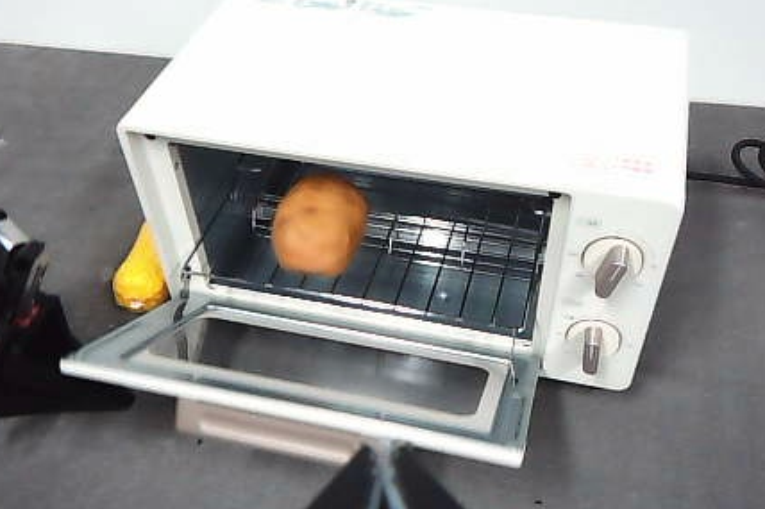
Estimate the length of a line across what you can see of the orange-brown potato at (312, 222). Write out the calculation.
True span ~ 6.4 cm
Edge pixels: (273, 213), (363, 235)
Span in pixels = sqrt((363 - 273)**2 + (235 - 213)**2) = 93 px
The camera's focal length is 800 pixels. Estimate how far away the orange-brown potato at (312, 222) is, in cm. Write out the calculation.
Depth = focal length * true span / span in pixels = 800 * 6.4 / 93 = 55.1 cm
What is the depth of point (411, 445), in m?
0.577
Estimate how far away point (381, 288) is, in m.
0.659
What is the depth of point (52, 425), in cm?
60.3
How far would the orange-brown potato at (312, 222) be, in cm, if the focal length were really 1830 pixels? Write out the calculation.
Depth = focal length * true span / span in pixels = 1830 * 6.4 / 93 = 125.9 cm
